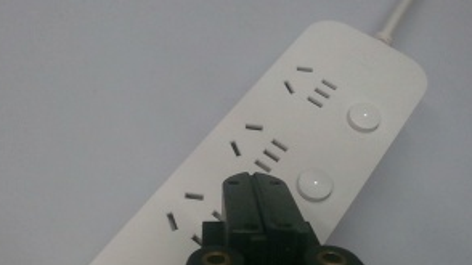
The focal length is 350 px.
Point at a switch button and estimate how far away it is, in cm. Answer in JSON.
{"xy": [315, 183], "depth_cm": 14.5}
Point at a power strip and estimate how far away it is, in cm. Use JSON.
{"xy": [211, 211], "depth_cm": 14.1}
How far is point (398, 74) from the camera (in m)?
0.169
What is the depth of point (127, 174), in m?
0.183
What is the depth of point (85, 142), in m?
0.190
